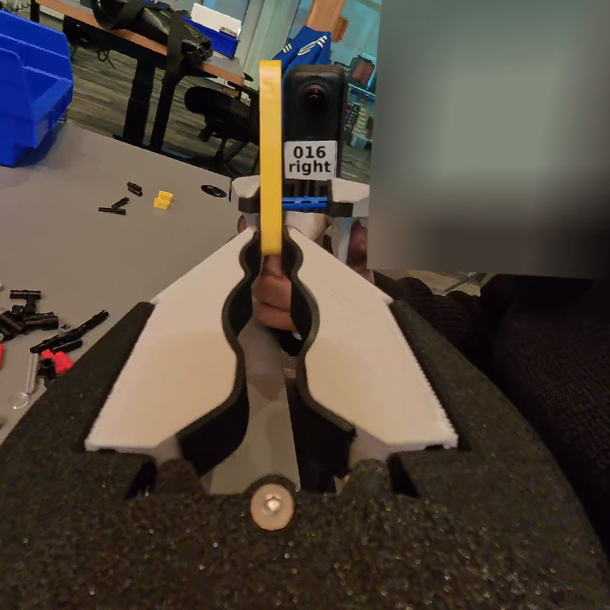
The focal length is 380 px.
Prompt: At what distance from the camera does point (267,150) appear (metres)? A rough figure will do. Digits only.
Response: 0.13

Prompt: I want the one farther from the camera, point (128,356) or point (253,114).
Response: point (253,114)

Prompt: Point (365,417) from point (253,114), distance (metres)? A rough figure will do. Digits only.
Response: 2.12

